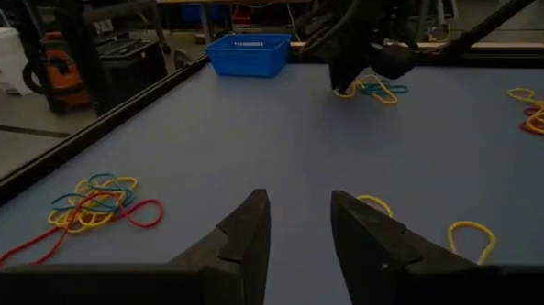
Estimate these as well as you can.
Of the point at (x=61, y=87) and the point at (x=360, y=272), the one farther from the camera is the point at (x=61, y=87).
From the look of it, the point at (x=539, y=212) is 0.25 m from the camera.
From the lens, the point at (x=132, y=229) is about 0.27 m away.
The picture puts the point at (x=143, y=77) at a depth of 2.22 m.
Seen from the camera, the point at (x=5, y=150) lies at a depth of 2.07 m.
